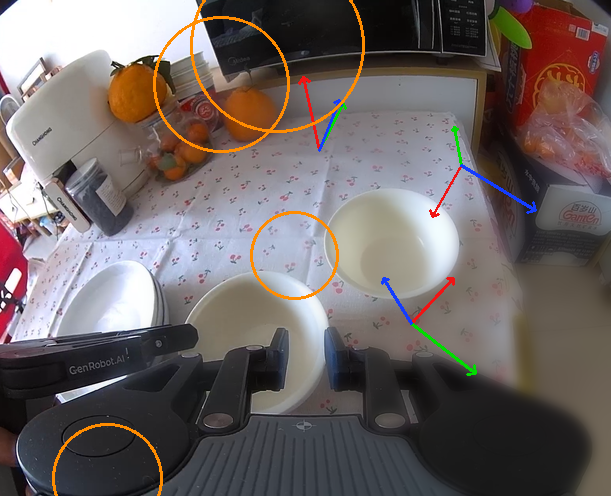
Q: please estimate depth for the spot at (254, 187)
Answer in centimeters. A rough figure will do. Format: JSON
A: {"result_cm": 39}
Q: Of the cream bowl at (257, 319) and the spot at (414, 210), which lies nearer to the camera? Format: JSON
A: {"result": "cream bowl at (257, 319)"}
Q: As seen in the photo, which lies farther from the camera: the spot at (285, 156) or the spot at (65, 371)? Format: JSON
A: {"result": "spot at (285, 156)"}
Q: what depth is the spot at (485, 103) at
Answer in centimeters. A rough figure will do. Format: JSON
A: {"result_cm": 61}
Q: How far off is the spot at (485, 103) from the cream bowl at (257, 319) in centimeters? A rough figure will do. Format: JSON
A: {"result_cm": 79}
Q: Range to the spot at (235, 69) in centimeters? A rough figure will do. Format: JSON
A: {"result_cm": 42}
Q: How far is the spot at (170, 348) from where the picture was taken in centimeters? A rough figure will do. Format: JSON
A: {"result_cm": 16}
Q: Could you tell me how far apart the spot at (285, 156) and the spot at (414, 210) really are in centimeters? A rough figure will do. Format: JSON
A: {"result_cm": 23}
